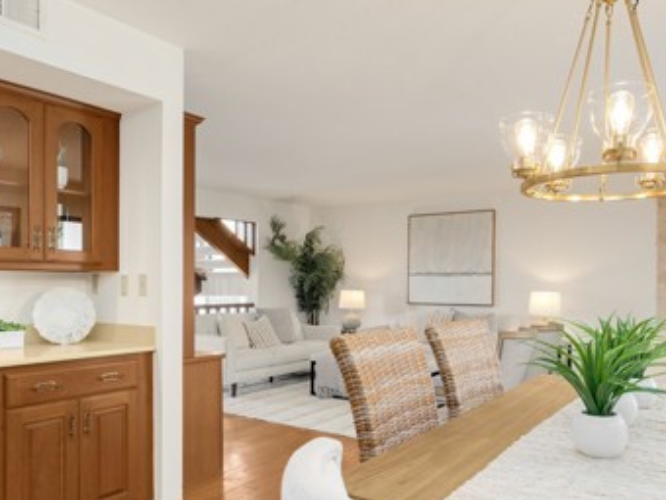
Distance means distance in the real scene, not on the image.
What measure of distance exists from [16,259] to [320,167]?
3374 millimetres

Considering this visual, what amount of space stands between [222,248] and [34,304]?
14.7ft

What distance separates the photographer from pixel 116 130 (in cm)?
313

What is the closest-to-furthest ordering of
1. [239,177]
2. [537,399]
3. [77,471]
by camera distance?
[537,399] → [77,471] → [239,177]

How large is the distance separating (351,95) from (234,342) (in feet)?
10.8

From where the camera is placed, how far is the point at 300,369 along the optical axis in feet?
22.2

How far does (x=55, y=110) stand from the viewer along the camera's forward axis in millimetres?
2872

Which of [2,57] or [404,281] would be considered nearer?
[2,57]

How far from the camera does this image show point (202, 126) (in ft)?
14.3

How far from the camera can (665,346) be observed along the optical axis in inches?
60.9

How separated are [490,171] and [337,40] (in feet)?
11.2

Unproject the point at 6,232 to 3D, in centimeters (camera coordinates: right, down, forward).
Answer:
(-143, -7, 270)

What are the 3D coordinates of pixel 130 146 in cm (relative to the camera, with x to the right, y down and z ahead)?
(-101, -51, 308)

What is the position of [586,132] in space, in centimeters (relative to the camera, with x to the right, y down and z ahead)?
(182, -83, 430)

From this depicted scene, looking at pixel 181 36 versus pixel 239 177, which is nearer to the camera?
pixel 181 36

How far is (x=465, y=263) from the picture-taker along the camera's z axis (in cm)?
735

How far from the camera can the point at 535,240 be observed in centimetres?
690

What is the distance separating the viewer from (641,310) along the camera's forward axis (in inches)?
241

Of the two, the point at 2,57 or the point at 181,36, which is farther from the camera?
the point at 181,36

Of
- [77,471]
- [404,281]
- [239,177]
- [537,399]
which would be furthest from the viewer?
[404,281]

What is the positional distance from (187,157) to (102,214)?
2.09 feet

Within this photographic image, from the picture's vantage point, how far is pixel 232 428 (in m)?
4.65

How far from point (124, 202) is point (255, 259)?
472 centimetres
